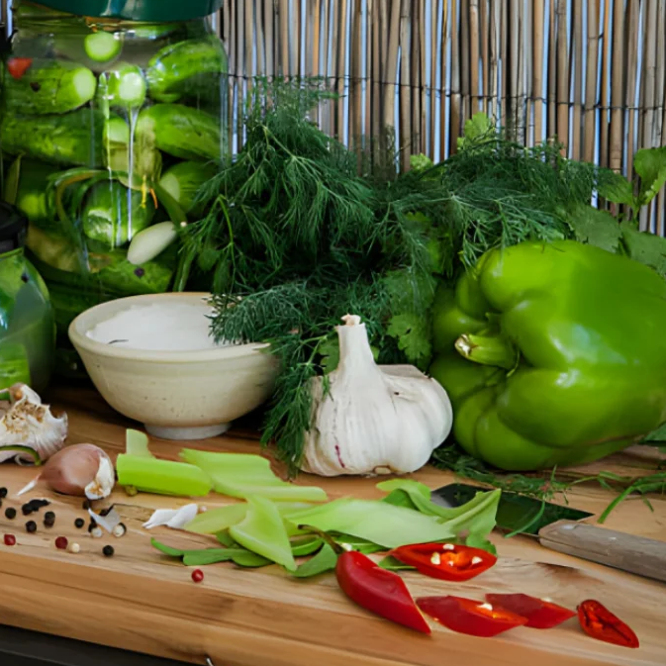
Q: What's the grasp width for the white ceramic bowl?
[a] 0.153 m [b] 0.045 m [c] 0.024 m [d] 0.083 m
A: [d]
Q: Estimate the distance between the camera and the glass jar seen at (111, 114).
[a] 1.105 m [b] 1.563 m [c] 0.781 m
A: [c]
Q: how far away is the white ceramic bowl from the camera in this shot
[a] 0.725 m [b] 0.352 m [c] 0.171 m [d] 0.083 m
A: [a]
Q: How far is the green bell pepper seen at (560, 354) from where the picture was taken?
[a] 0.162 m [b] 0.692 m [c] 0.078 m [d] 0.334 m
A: [b]
